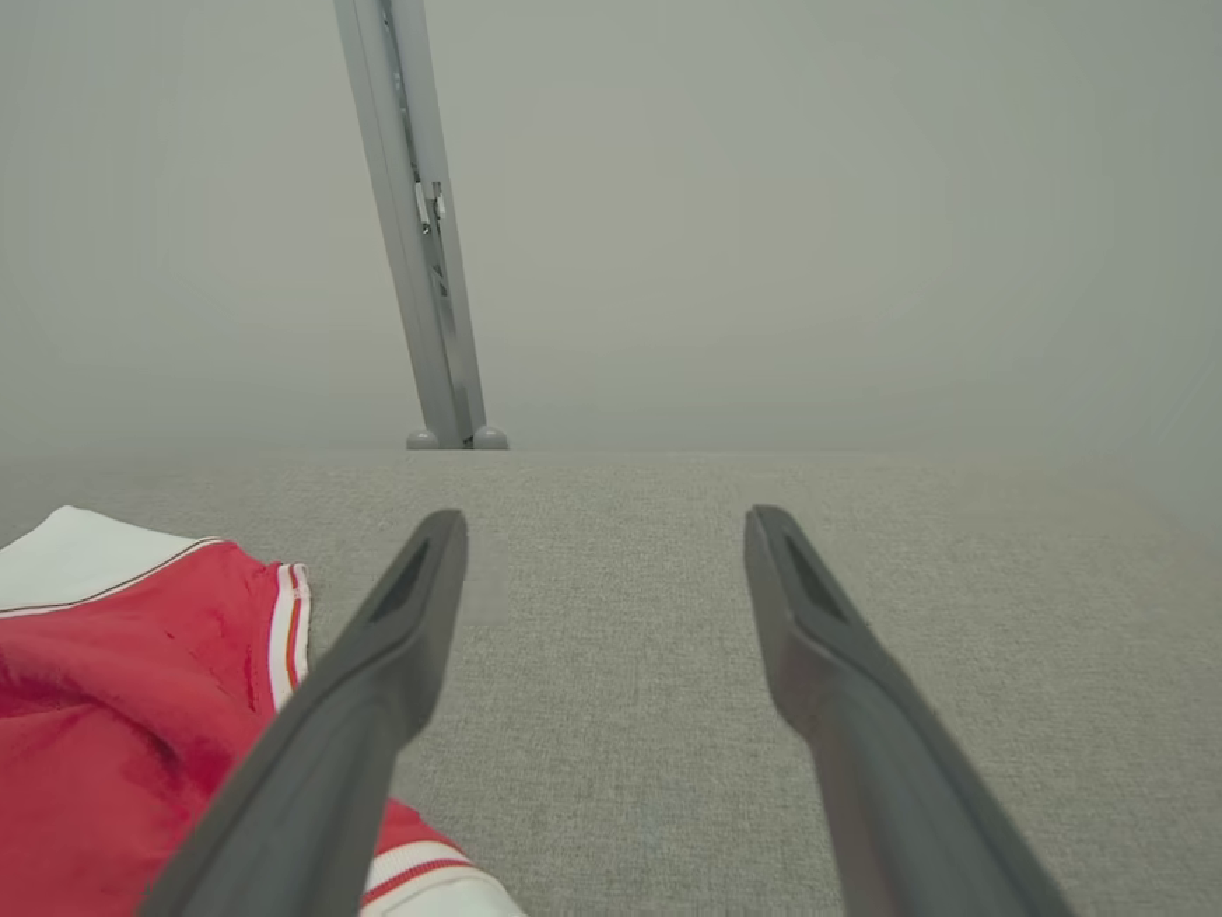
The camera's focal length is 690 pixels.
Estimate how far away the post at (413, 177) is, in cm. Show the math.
Real size ≈ 7.4 cm
Endpoints: (372, 185), (448, 172)
Size in pixels = √((448 - 372)² + (185 - 172)²) = 77 px
Distance from the camera = focal length · real size / size in pixels = 690 · 7.4 / 77 = 66.3 cm
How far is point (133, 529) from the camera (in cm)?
39.1
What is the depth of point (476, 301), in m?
0.713
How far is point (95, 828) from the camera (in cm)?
21.2
